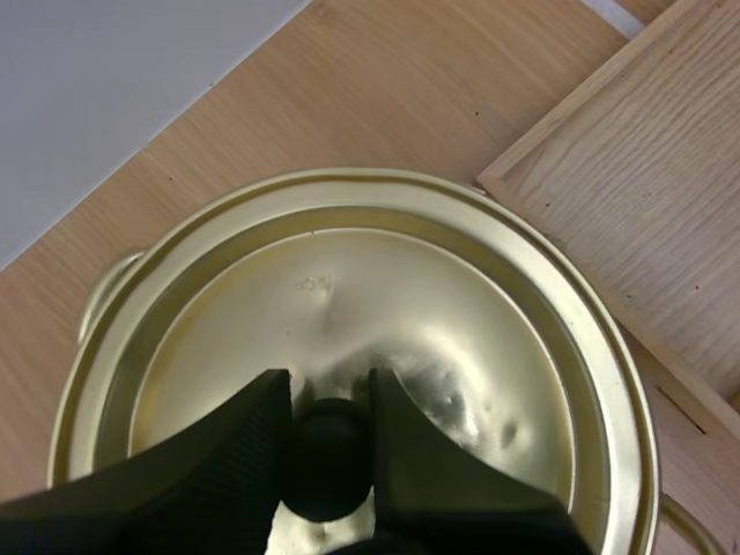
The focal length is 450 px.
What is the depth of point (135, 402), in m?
0.142
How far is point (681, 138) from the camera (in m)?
0.223
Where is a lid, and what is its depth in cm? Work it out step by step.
Position in the image: (322, 274)
Edges: (99, 311), (637, 379)
Apparent span = sqrt((637 - 99)^2 + (379 - 311)^2) = 542 px
True span ≈ 17.0 cm
Distance = focal length * true span / apparent span = 450 * 17.0 / 542 = 14.1 cm
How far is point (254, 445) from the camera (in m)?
0.097
